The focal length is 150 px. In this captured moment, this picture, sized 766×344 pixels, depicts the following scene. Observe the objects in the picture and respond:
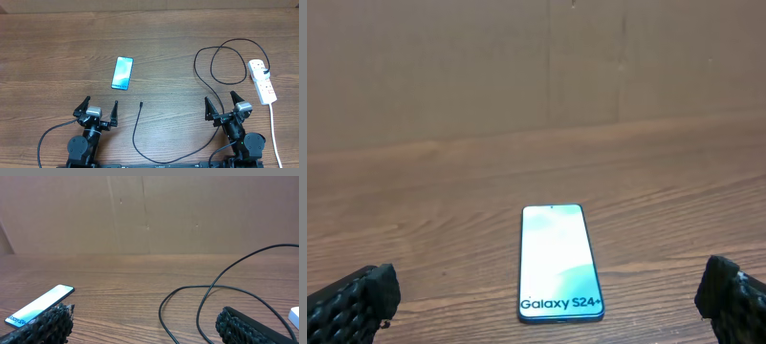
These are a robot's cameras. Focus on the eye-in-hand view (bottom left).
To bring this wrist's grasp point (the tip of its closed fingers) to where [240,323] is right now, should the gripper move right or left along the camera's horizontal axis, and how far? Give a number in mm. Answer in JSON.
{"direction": "right", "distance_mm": 47}

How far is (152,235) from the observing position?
62.8 centimetres

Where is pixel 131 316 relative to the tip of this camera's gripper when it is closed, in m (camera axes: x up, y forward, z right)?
(-0.094, 0.248, -0.038)

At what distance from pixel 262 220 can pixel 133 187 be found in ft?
1.529

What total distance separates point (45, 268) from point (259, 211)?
2.780 ft

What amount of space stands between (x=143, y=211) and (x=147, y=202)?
0.115ft

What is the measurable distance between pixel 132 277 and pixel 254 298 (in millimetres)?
335

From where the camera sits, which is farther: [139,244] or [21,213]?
[21,213]

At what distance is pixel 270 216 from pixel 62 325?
632 millimetres

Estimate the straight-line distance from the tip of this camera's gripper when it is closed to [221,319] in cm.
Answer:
4.7

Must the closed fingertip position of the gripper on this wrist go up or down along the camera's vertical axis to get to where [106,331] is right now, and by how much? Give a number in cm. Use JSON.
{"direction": "down", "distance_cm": 11.5}

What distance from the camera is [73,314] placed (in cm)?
36.8

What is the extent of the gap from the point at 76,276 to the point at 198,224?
0.488m

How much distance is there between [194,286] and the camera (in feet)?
1.365

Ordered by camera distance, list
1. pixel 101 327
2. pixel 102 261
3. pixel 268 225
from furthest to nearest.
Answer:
pixel 102 261 > pixel 268 225 > pixel 101 327

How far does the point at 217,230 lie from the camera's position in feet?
1.819

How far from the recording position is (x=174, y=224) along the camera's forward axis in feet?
1.925

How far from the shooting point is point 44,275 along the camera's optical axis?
58.9cm

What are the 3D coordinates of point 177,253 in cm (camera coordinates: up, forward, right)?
(2.5, 62.8, 12.2)

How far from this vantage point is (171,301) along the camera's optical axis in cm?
37.2

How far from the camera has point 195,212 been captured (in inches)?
21.69

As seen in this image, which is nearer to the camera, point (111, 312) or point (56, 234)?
point (111, 312)

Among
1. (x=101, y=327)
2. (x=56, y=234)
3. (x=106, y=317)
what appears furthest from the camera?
(x=56, y=234)

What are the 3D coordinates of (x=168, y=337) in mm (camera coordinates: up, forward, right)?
(-147, 285, 38)

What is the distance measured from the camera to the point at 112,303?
0.392 meters

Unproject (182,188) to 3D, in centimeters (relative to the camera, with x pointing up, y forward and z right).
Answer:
(24.8, 53.0, 12.2)

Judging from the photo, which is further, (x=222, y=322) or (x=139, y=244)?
(x=139, y=244)
